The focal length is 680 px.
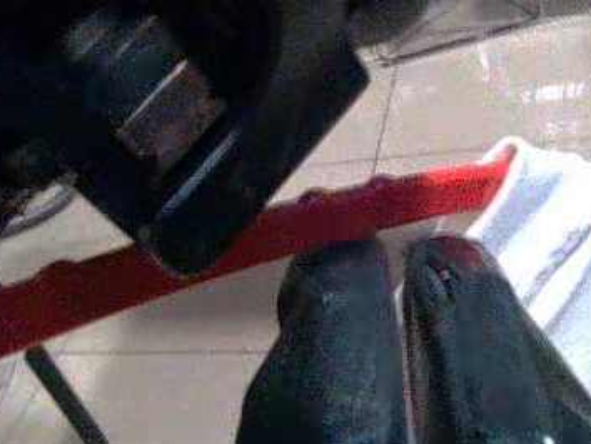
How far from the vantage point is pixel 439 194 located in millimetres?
94

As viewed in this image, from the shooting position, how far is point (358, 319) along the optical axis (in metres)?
0.07

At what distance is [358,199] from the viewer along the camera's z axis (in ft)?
0.28

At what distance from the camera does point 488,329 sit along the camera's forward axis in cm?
6.8

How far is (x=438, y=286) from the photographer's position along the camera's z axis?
7.4 centimetres

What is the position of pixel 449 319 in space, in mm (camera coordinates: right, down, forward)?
(16, 10, 69)

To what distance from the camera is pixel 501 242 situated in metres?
0.10

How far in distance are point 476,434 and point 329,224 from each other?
32 mm

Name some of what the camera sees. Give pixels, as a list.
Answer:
- red hanger bar [339, 217]

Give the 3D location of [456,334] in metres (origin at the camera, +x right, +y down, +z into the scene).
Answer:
(0.016, 0.011, 0.068)

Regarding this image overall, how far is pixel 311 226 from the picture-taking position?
0.08 m

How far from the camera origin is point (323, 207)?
83mm
